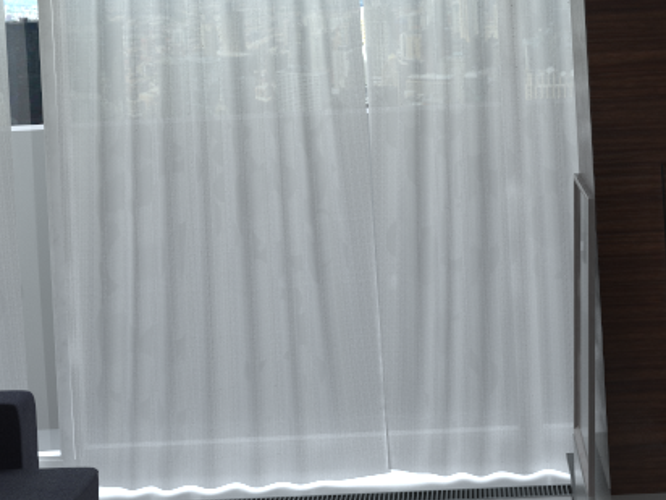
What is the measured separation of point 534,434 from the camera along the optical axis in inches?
205

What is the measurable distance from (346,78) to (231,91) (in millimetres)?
410

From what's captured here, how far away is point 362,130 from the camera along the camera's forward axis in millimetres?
5080

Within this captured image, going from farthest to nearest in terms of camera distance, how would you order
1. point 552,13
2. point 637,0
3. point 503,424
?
point 503,424, point 552,13, point 637,0

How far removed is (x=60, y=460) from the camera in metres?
5.52

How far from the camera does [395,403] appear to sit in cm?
524

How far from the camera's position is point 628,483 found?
137 inches

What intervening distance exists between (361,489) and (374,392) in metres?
0.33

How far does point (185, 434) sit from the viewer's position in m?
5.34

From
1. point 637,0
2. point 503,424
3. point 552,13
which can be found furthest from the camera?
point 503,424

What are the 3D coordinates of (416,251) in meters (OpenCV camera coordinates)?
(0.29, 0.00, 5.09)

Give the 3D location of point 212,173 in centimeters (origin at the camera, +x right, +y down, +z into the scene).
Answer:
(-43, -27, 516)

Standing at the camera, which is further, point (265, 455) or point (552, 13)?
point (265, 455)

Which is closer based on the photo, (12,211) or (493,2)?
(493,2)

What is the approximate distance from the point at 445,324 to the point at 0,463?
60.7 inches

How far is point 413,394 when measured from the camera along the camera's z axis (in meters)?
5.21

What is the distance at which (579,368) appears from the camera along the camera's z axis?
3.86 m

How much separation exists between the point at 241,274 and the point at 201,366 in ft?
1.19

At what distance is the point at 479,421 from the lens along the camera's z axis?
520cm

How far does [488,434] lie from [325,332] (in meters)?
0.68

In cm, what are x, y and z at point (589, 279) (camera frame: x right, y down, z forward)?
(60, 7, 339)

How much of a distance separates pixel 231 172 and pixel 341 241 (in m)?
0.47
